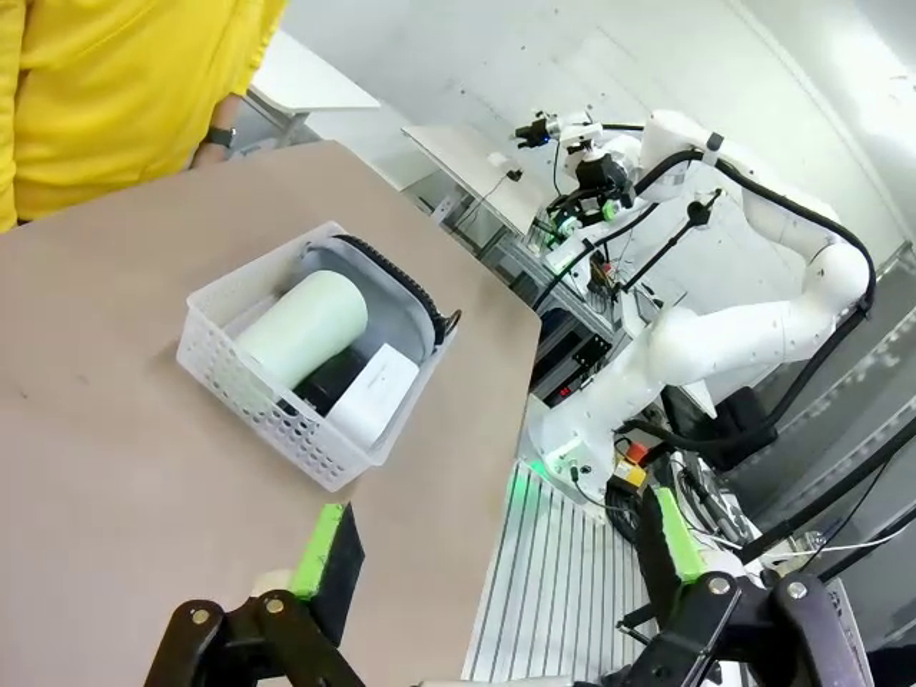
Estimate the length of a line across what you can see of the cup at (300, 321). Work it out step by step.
Actual size ≈ 7.4 cm
Opposite edges: (281, 299), (331, 356)
Size in pixels = √((331 − 281)² + (356 − 299)²) = 76 px
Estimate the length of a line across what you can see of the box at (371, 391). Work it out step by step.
Actual size ≈ 4.8 cm
Opposite edges: (355, 379), (396, 411)
Size in pixels = √((396 − 355)² + (411 − 379)²) = 52 px
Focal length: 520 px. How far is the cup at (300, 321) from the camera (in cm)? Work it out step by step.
Distance from the camera = focal length × actual size / size in pixels = 520 × 7.4 / 76 = 50.6 cm
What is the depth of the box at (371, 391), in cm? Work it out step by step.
Distance from the camera = focal length × actual size / size in pixels = 520 × 4.8 / 52 = 48.0 cm
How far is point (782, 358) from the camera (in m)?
0.77
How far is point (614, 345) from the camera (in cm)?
190.3
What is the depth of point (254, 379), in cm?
40.6
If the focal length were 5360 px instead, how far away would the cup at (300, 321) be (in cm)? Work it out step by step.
Distance from the camera = focal length × actual size / size in pixels = 5360 × 7.4 / 76 = 521.9 cm
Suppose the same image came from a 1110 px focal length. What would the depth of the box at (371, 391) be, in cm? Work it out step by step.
Distance from the camera = focal length × actual size / size in pixels = 1110 × 4.8 / 52 = 102.5 cm
